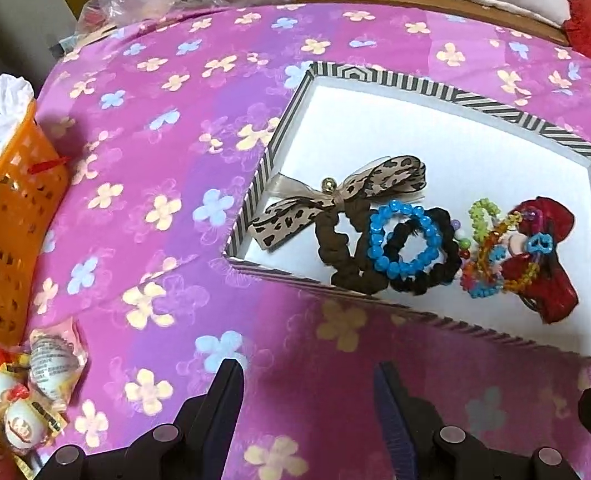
Query: How far apart are point 564,187 and the black scrunchie at pixel 443,265 in real space, point to point? In inches, please.
Result: 7.3 inches
Query: How far back from the lens is the brown scrunchie at pixel 338,197? In inches, please.
Result: 10.5 inches
Query: How far does the camera sit from the black scrunchie at pixel 443,265? In inches, please.
Result: 9.3 inches
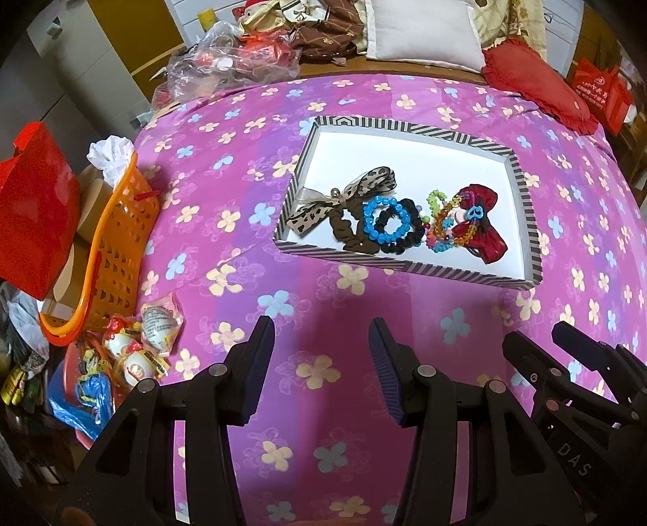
Query: How far apart are the red velvet bow at pixel 485,230 and the striped-rim white tray at pixel 404,170 in real space, point to point? In inches, please.
Result: 5.6 inches
Query: How far back from the lens is the red velvet bow at pixel 485,230? In inches, please.
Result: 10.1 inches
Query: How far does the camera sit from the brown scrunchie at pixel 344,232? In inches, please.
Result: 10.9 inches
